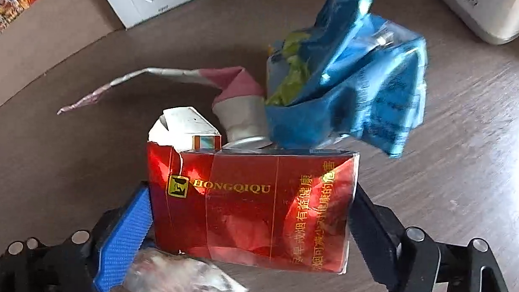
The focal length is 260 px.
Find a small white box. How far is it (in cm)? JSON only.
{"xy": [186, 126], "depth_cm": 11.2}
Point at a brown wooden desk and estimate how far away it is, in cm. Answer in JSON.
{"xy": [437, 219], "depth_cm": 11.0}
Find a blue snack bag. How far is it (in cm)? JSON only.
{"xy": [349, 85], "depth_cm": 9.3}
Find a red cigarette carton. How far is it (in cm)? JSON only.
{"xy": [253, 206], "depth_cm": 9.3}
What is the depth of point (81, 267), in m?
0.054
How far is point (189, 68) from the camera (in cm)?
18.8
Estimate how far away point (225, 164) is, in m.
0.099
